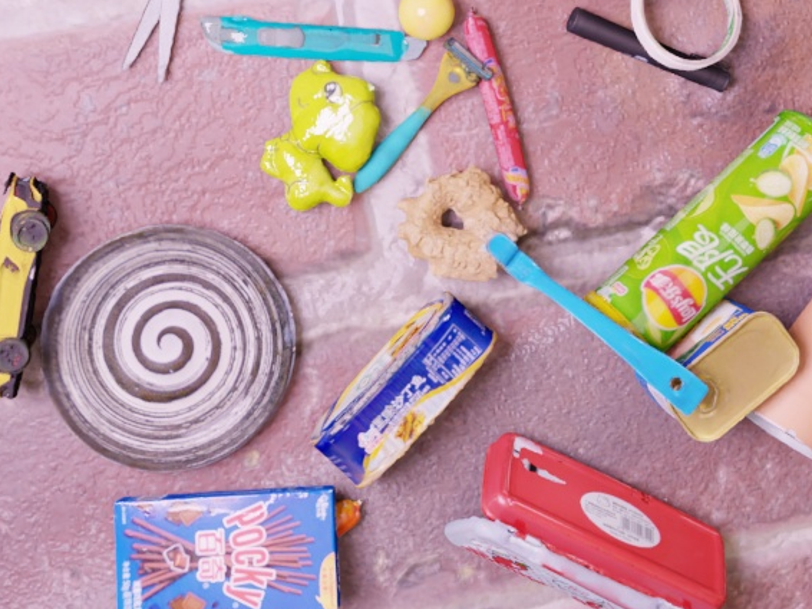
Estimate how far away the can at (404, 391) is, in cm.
94.4
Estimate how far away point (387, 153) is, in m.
0.94
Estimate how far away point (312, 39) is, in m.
0.94
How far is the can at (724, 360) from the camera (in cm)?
97.5
